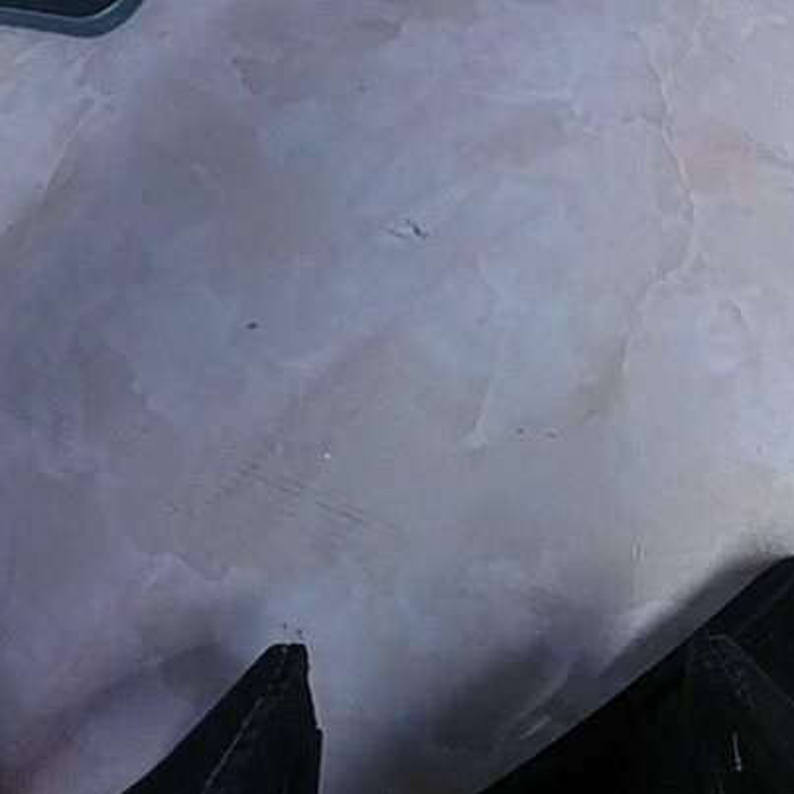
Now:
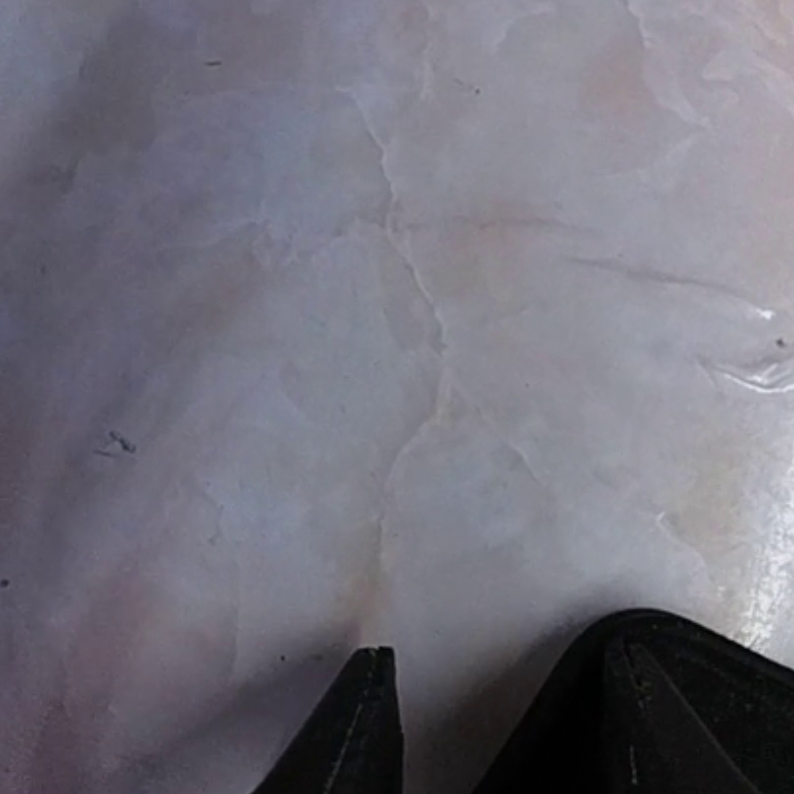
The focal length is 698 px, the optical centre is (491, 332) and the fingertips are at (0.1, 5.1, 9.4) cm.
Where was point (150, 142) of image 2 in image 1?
[473, 23]
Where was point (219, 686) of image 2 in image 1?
[453, 447]
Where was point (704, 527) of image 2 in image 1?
out of view
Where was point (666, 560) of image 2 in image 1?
out of view
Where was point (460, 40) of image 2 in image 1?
[720, 23]
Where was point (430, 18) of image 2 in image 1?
[700, 2]
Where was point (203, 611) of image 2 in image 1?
[456, 377]
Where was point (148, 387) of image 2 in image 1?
[449, 191]
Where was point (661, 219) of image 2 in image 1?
out of view
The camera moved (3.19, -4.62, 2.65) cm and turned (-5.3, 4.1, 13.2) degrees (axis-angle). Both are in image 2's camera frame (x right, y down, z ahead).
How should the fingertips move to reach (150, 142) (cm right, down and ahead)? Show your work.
Match in image 1: (473, 23)
Lens distortion: too large to triangulate
Depth by eye ≈ 11.8 cm
Right of the camera ≈ -6.4 cm
Down from the camera ≈ -3.6 cm
Offset = (right, down, depth) - fingertips = (-6.4, -3.6, 11.8) - (0.1, 5.1, 9.4) = (-6.5, -8.7, 2.4) cm
Between the fingers? no
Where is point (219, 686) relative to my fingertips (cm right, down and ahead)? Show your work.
Match in image 1: (453, 447)
Lens distortion: too large to triangulate
Depth by eye ≈ 9.7 cm
Right of the camera ≈ -4.4 cm
Down from the camera ≈ 5.7 cm
Offset = (right, down, depth) - fingertips = (-4.4, 5.7, 9.7) - (0.1, 5.1, 9.4) = (-4.5, 0.6, 0.3) cm
Between the fingers? maybe
